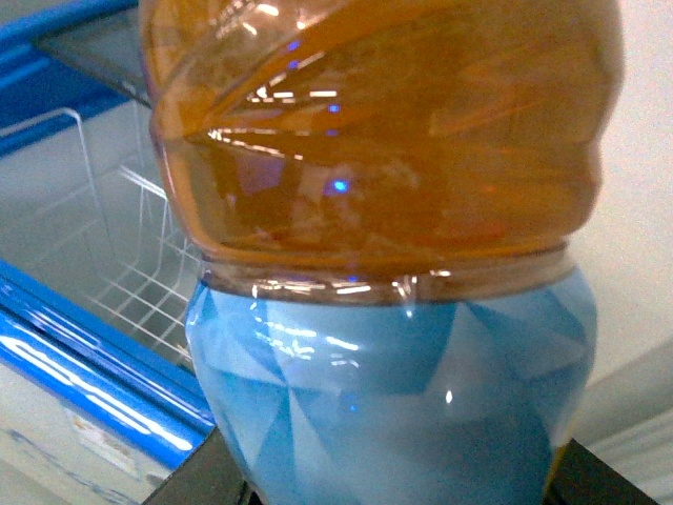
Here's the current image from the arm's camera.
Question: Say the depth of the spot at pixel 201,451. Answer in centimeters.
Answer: ~7.6 cm

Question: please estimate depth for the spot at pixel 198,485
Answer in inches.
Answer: ~2.6 in

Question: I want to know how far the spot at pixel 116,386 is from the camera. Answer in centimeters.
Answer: ~29.4 cm

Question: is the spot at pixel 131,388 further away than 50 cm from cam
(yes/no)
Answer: no

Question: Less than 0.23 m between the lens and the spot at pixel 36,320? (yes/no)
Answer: no

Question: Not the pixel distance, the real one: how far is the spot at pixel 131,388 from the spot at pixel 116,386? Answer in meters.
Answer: ~0.011 m

